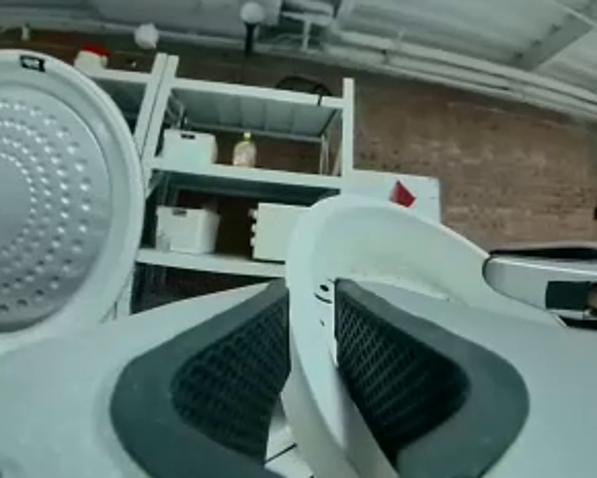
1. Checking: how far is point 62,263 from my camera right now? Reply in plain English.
Looks like 0.7 ft.
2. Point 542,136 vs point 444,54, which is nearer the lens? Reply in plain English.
Pretty sure it's point 444,54.
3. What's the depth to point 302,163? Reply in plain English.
Maybe 6.7 ft.
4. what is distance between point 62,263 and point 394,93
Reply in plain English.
roughly 8.1 ft
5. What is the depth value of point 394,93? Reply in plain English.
7.2 ft or so.
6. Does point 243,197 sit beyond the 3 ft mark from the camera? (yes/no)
Yes.
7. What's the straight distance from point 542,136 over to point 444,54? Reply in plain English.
approx 5.1 ft
